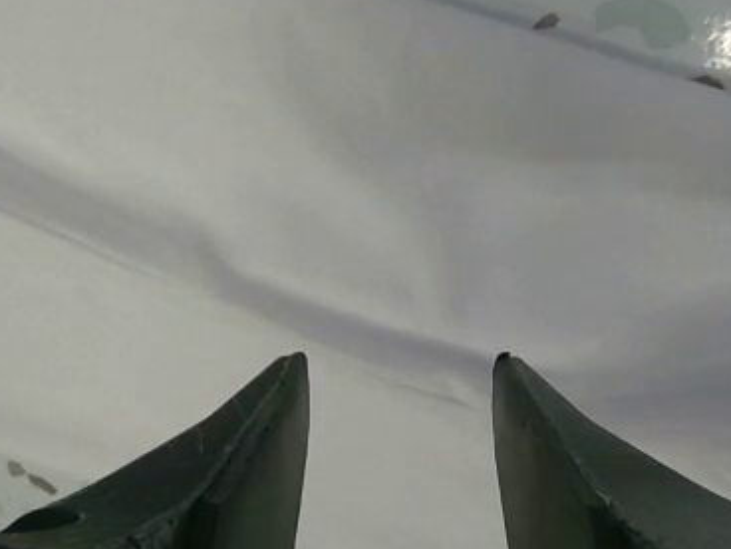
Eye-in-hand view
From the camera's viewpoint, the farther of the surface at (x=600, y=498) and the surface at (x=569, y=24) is the surface at (x=569, y=24).
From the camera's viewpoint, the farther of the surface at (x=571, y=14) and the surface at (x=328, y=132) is the surface at (x=328, y=132).
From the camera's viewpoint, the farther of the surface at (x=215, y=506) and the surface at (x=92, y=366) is the surface at (x=92, y=366).
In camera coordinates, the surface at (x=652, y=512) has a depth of 72 millimeters.
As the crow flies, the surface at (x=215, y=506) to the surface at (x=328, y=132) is 134 millimeters.
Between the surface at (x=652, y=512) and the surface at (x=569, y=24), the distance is 122 millimeters.
